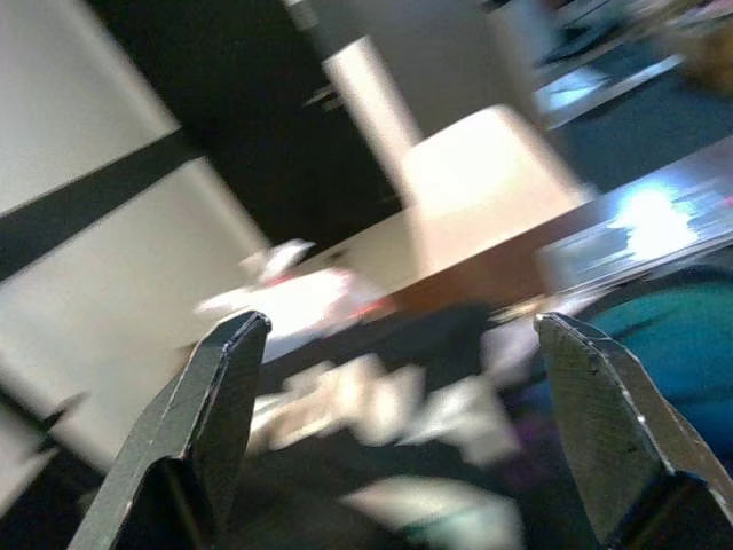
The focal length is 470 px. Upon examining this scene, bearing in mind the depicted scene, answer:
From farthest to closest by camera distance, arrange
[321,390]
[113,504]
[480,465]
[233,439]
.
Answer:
[321,390] → [480,465] → [233,439] → [113,504]

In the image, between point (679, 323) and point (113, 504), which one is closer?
point (113, 504)

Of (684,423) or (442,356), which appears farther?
(442,356)

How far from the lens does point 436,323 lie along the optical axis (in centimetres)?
23.4

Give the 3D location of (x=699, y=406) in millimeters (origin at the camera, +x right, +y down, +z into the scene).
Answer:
(108, 44, 151)

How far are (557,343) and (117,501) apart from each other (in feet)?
0.29

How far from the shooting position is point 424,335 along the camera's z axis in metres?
0.23

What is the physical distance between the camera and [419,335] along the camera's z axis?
0.748 ft

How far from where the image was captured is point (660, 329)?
183 millimetres

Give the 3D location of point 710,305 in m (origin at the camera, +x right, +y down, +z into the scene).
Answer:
(0.135, 0.014, 0.183)

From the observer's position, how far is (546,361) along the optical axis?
0.11m

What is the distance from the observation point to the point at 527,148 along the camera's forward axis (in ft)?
3.42

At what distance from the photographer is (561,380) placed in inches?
4.04

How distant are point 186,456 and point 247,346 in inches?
1.25

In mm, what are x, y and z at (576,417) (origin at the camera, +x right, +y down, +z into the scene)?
(42, 30, 94)

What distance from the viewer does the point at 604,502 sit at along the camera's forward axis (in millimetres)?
82

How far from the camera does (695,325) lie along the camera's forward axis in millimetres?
177

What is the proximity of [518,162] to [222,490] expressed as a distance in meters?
1.07

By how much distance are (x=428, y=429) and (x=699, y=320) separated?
0.368 feet

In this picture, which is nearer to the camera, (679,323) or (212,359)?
(212,359)

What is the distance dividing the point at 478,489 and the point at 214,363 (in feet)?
0.35

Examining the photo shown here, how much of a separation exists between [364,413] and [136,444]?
133mm

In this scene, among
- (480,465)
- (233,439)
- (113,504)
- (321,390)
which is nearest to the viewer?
(113,504)
